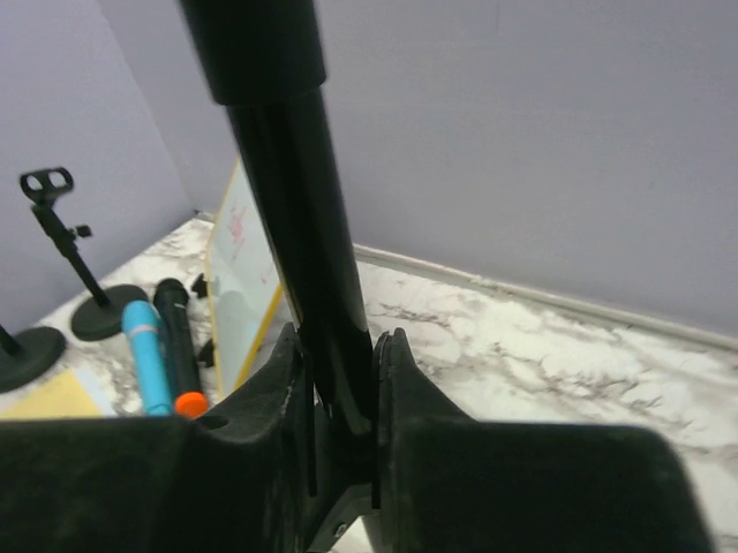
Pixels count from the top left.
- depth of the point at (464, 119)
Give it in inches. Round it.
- The point at (464, 119) sits about 20 in away.
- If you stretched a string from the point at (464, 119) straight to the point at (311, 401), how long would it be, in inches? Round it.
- Estimated: 19 in.
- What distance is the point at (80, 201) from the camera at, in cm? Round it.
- Looks like 76 cm.
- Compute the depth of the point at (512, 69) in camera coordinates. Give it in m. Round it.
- It's roughly 0.44 m from the lens.
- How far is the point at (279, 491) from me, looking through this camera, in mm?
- The depth is 62 mm.
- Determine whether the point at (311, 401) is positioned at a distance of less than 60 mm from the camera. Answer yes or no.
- No
